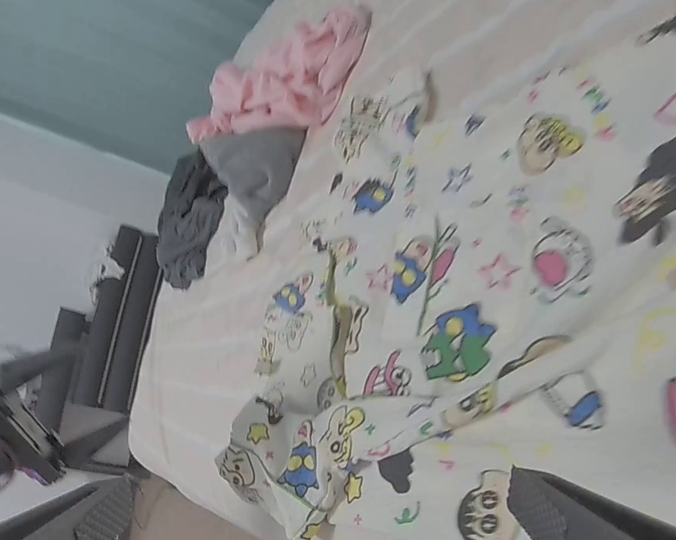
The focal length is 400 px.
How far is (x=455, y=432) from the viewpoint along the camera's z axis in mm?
215

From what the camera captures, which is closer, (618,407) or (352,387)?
(618,407)

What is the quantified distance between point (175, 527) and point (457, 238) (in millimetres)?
2080

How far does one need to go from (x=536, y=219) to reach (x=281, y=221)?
0.371 meters

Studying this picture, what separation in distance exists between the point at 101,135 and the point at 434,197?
8.671 ft

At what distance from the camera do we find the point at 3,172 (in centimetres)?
200.2

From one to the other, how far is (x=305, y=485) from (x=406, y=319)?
150mm

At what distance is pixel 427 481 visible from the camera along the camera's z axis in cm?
22.0

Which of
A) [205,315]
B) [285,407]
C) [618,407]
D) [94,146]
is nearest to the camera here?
[618,407]

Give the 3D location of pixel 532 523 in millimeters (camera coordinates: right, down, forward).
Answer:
(46, 58, 79)

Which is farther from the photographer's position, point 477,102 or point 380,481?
point 477,102

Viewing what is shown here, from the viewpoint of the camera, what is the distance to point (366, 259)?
0.348 meters

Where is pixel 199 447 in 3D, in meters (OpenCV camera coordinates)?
(-0.205, 0.265, 0.548)

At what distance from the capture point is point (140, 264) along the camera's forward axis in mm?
2403

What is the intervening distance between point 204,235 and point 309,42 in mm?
458

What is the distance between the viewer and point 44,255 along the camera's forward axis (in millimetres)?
2188

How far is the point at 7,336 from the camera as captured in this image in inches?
77.99

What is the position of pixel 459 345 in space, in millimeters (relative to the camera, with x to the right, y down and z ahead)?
(77, 47, 249)

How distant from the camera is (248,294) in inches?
22.45

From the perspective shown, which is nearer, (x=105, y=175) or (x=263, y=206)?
(x=263, y=206)

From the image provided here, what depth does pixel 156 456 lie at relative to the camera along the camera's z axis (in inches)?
27.67

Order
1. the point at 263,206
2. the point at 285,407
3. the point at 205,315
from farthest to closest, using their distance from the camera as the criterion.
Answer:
the point at 205,315, the point at 263,206, the point at 285,407

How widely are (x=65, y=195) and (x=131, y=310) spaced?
86.8cm
